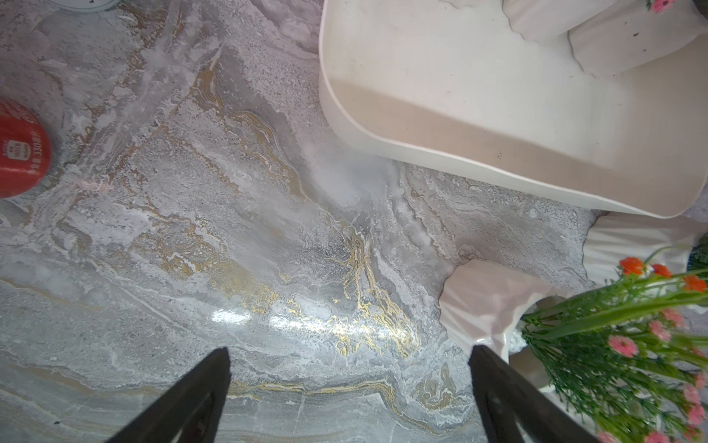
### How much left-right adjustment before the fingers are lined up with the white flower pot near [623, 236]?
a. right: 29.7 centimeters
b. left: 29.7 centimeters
a. right: 29.7 centimeters

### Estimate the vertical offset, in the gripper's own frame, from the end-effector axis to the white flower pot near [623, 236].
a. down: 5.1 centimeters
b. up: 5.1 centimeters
a. down: 5.1 centimeters

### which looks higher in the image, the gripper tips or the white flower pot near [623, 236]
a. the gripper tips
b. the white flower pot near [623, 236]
b. the white flower pot near [623, 236]

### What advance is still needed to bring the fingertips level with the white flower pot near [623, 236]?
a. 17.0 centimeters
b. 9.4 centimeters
a. 17.0 centimeters

